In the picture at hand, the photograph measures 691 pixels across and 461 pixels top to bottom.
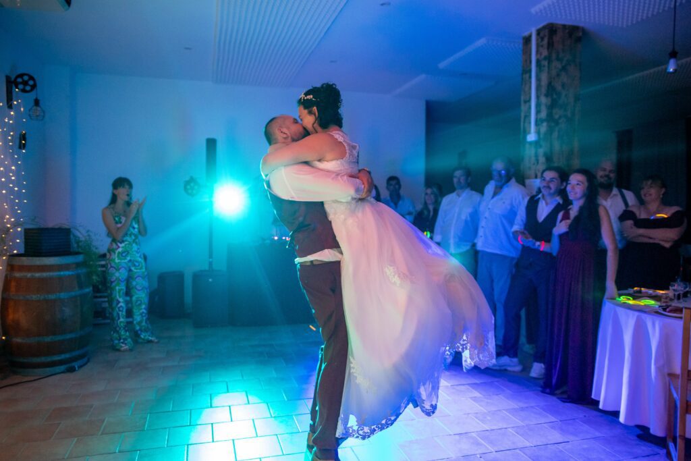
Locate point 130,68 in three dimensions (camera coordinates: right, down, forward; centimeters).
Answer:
(-275, -207, 625)

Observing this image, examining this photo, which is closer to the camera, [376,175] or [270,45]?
[270,45]

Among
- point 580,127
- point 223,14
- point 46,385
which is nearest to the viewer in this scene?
point 46,385

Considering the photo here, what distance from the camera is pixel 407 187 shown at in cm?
779

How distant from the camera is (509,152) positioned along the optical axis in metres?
12.2

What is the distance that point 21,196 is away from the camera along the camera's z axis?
5.04 metres

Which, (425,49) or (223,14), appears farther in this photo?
(425,49)

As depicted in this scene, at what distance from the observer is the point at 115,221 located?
4559mm

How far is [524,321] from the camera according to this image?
453cm

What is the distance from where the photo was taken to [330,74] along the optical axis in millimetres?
6492

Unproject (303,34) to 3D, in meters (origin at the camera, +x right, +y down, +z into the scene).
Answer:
(-0.42, -1.96, 4.86)

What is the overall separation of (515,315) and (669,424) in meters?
1.59

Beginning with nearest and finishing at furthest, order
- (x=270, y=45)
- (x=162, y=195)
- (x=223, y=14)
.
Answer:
(x=223, y=14) < (x=270, y=45) < (x=162, y=195)

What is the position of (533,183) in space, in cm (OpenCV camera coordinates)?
(181, -45, 470)

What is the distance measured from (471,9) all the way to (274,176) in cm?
320

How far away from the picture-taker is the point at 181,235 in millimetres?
6773

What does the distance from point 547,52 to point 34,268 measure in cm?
485

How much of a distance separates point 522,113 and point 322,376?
3.94 m

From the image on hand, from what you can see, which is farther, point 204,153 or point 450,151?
point 450,151

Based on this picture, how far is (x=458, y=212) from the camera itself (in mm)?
4887

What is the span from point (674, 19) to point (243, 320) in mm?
5297

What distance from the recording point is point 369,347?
6.50 feet

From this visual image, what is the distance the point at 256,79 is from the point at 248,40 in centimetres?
159
